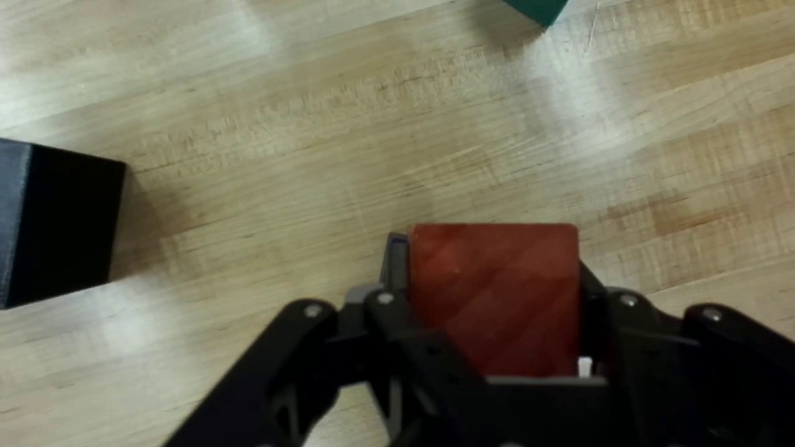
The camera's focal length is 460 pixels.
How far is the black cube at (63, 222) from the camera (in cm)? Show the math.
Actual span ≈ 6.6 cm
Endpoints: (63, 150), (63, 293)
Span in pixels = 293 - 150 = 143 px
Depth = focal length · actual span / span in pixels = 460 · 6.6 / 143 = 21.2 cm
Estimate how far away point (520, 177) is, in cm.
25.0
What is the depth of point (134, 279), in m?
0.246
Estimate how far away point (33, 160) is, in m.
0.179
